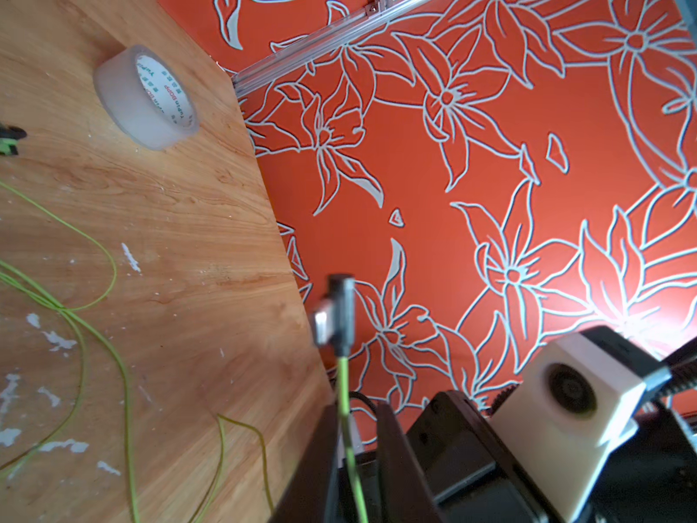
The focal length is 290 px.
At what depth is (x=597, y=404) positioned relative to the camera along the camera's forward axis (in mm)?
133

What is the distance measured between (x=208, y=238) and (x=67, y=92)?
0.19 metres

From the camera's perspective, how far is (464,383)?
2.227 feet

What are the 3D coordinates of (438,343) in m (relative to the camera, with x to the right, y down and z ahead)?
(0.210, 0.178, 0.686)

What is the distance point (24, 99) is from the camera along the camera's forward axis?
0.23 m

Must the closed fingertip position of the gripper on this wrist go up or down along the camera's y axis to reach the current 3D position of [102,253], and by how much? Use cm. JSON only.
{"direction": "up", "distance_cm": 5.4}

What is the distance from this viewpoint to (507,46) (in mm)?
648

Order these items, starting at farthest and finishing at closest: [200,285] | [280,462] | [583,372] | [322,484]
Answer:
[280,462]
[200,285]
[583,372]
[322,484]

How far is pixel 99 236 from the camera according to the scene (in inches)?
9.89

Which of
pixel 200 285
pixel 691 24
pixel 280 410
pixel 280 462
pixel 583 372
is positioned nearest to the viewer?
pixel 583 372

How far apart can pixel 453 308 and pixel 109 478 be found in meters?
0.63

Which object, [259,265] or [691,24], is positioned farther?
[691,24]

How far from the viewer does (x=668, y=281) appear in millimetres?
609

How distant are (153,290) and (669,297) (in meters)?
0.93

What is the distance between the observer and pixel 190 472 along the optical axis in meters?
0.26

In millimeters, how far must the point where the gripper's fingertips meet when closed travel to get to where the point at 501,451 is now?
131

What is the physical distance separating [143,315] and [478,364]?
65.4 cm

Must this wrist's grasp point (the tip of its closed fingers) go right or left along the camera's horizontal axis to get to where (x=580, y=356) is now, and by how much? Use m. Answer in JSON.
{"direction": "right", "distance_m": 0.110}

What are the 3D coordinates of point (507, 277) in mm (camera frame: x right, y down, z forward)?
(361, 34, 660)

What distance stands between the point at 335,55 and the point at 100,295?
705mm

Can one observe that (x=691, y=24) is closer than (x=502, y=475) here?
No

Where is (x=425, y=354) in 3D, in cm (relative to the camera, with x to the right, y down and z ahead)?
(18.2, 20.3, 69.0)

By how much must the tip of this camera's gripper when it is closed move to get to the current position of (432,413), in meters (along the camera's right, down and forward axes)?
(0.058, 0.052, 0.112)

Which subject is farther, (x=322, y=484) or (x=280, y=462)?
(x=280, y=462)

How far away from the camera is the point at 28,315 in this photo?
191mm

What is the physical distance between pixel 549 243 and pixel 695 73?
1.446 ft

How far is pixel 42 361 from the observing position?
19.0 cm
